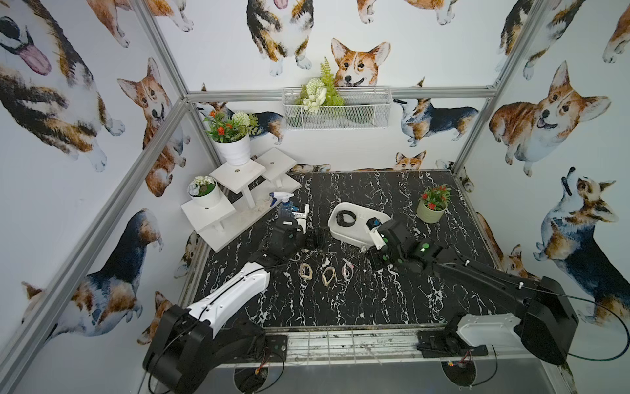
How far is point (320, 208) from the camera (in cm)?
110.1
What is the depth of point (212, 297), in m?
0.478
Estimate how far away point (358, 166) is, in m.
1.266
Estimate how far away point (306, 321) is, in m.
0.802
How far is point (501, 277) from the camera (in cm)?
47.9
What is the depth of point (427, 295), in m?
0.856
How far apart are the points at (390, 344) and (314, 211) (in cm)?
57.5
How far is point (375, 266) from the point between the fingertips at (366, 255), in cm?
11.2
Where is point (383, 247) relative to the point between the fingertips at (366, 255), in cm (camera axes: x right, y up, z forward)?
3.5, 4.8, -9.9
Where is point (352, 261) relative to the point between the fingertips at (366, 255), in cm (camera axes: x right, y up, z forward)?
-3.8, -5.2, 11.2
